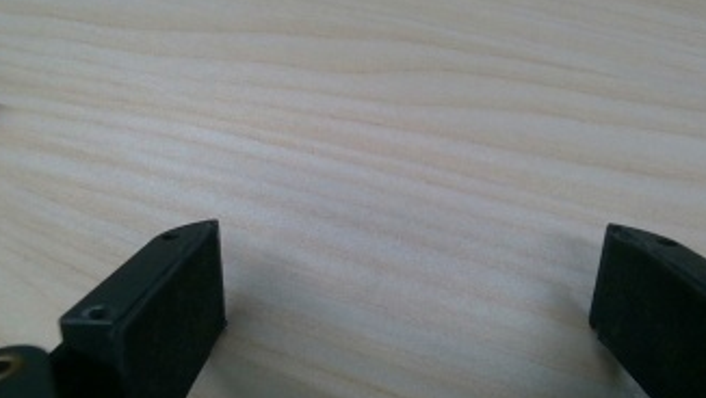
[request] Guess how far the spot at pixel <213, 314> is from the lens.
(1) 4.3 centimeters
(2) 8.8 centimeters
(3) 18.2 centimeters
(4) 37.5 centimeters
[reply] 2
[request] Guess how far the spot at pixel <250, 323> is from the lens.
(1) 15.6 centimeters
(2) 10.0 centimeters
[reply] 2
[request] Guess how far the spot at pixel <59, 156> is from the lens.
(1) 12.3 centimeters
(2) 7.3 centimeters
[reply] 1
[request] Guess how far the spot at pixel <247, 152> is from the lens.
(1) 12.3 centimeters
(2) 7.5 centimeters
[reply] 1
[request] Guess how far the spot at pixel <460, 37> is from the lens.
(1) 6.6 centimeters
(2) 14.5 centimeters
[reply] 2
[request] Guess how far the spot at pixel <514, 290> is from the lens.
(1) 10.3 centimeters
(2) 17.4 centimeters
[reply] 1
